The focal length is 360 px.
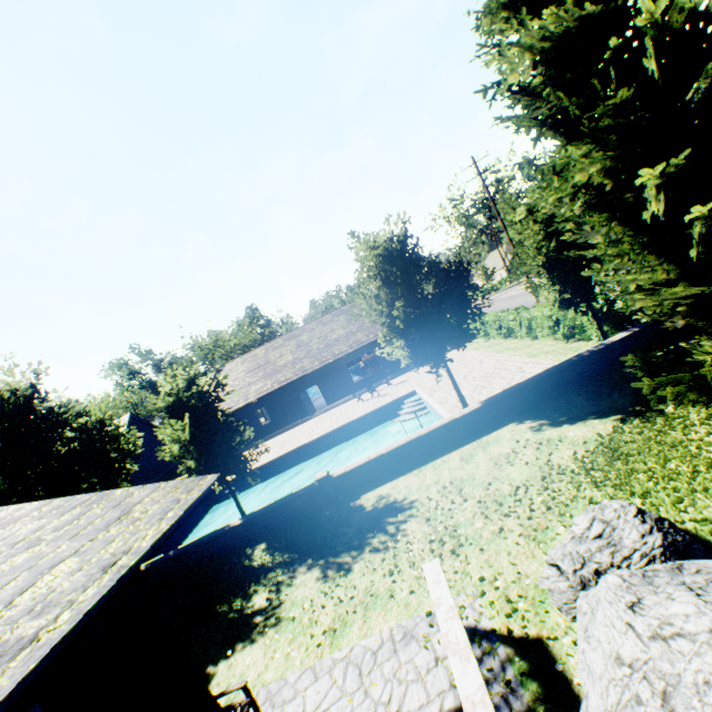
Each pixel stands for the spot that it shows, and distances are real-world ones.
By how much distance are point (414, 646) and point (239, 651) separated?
3.96 metres

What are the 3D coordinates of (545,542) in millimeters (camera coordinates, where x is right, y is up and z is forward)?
(3255, -3198, 6109)

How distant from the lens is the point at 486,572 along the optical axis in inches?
242

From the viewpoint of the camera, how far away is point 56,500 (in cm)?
649

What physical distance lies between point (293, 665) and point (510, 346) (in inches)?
744

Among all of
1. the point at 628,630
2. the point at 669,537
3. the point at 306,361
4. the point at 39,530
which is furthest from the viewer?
the point at 306,361

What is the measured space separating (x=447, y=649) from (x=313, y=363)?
28704 mm

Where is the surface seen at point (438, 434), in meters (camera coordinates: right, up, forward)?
(2.73, -2.59, 11.74)

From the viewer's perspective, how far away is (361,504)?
10.8 m

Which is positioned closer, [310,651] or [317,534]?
[310,651]

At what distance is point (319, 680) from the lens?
223 inches

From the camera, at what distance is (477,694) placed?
3.39 m

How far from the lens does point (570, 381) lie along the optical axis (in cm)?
1164

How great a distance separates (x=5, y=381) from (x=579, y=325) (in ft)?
71.9

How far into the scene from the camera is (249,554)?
11086 millimetres

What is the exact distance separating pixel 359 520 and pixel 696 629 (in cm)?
792

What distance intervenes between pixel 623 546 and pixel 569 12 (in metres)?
8.11

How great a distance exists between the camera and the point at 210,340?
66750mm

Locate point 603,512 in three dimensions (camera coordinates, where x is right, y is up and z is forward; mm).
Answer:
(3729, -2355, 5363)

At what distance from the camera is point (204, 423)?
480 inches

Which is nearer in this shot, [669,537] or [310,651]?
[669,537]

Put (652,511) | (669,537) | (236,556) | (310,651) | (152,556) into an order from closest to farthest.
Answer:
(669,537) → (652,511) → (310,651) → (236,556) → (152,556)
